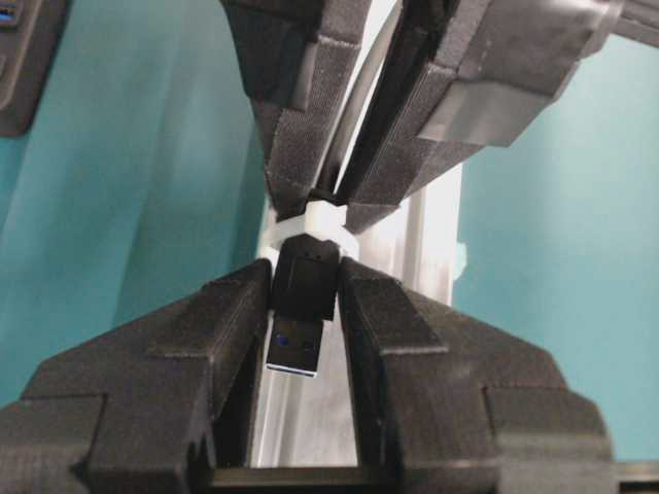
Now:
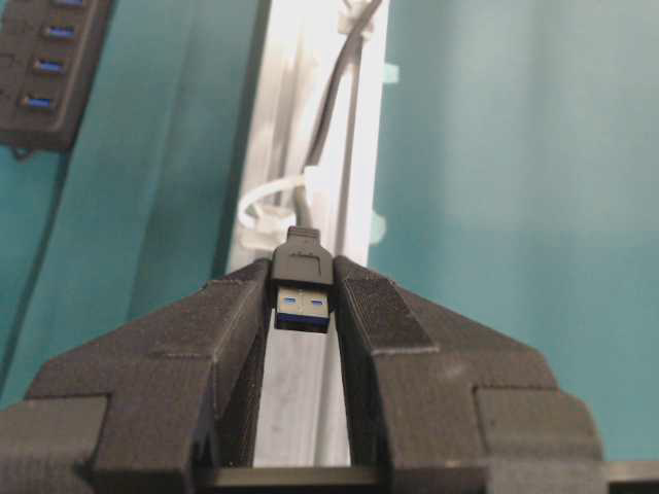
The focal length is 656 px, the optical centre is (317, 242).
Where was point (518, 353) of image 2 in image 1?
on the gripper
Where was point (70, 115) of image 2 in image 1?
[24, 87]
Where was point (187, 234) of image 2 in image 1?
[186, 262]
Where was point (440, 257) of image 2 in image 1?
[544, 304]
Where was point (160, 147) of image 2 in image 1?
[151, 134]
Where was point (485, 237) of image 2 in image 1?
[608, 275]
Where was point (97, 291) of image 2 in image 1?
[55, 345]
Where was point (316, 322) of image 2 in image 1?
moved
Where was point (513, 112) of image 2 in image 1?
[645, 94]
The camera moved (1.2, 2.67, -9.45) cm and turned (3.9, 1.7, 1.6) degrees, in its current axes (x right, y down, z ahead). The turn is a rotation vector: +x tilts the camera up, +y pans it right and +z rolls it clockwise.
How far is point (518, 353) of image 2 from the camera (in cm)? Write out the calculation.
Match in image 1: it moves with the camera, so can't triangulate
Estimated depth ≈ 8.4 cm
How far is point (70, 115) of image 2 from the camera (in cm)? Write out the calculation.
Match in image 1: (24, 87)
Lens distortion: small
With the camera's turn undone = (24, 87) rotated by (-3.9, -1.7, -1.6) degrees = (1, 140)
Disparity in x = 1 − 70 = -69 px
Pixels from centre = 1 − 317 = -316 px
Depth = (focal length × move right − pixels from centre × move ahead) / disparity = (656 × 1.2 − (-316) × (-9.45)) / (-69) = (787.2 − 2986.2) / (-69) = -2199 / (-69) = 31.9 cm
